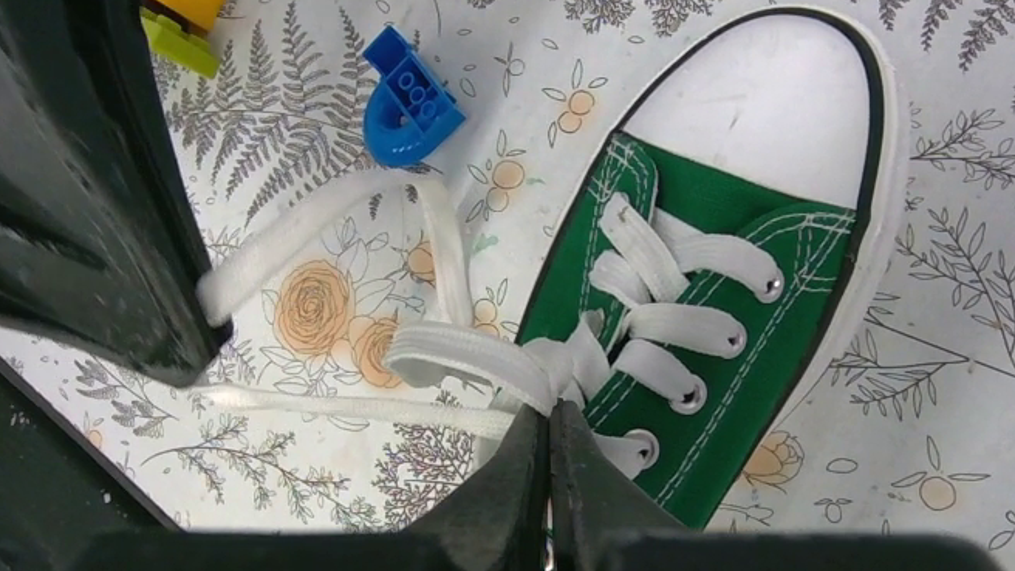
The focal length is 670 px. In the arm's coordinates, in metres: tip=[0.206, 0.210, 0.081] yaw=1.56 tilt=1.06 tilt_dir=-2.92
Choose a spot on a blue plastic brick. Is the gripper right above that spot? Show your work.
Blue plastic brick: pixel (413, 116)
Spot straight below the gripper: (640, 419)
Offset right in the image ~ -0.077 m
Offset up in the image ~ 0.110 m
Image right, in the arm's axes = (cos(yaw), sin(yaw)) = (cos(1.56), sin(1.56)) = (0.011, 1.000)
Image up, in the arm's axes = (-sin(yaw), cos(yaw)) = (-1.000, 0.011)
Move = offset right * image right + offset up * image up = -0.077 * (0.011, 1.000) + 0.110 * (-1.000, 0.011) = (-0.111, -0.076) m
Goal = tip + move = (0.206, 0.210) + (-0.111, -0.076) = (0.095, 0.134) m
Length of the move = sqrt((-0.111)**2 + (-0.076)**2) = 0.135 m
Lined up (within 0.02 m)? 0.135 >= 0.02, so no
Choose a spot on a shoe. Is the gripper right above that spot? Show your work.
Shoe: pixel (718, 257)
Spot straight below the gripper: (640, 419)
Offset right in the image ~ 0.036 m
Offset up in the image ~ 0.037 m
Image right, in the arm's axes = (cos(yaw), sin(yaw)) = (cos(1.56), sin(1.56)) = (0.011, 1.000)
Image up, in the arm's axes = (-sin(yaw), cos(yaw)) = (-1.000, 0.011)
Move = offset right * image right + offset up * image up = 0.036 * (0.011, 1.000) + 0.037 * (-1.000, 0.011) = (-0.037, 0.036) m
Goal = tip + move = (0.206, 0.210) + (-0.037, 0.036) = (0.169, 0.246) m
Length of the move = sqrt((-0.037)**2 + 0.036**2) = 0.052 m
Lined up (within 0.02 m)? 0.052 >= 0.02, so no
